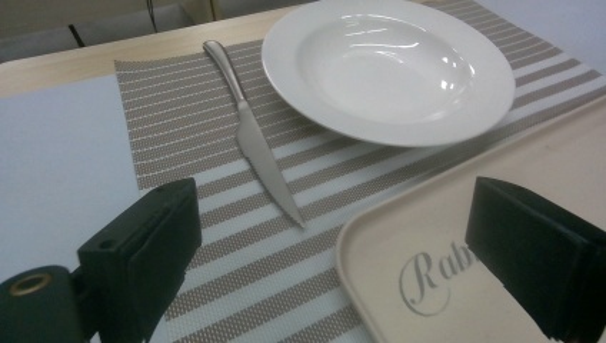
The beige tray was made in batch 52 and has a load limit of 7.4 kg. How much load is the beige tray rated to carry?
The beige tray has a load limit of 7.4 kg.
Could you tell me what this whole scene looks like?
A round white plate and a silver knife lie on a striped placemat on a table. A beige tray with dark lettering sits at the lower right, and two dark gripper fingers reach in from the left and right edges.
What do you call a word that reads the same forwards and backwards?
A word that reads the same in both directions is called a palindrome.
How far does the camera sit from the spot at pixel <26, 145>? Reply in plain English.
Its depth is about 23.1 cm.
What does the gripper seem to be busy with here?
It seems to be setting or clearing a place at a table.
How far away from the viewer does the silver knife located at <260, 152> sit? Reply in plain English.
Maybe 23.3 cm.
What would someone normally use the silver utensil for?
Cutting food
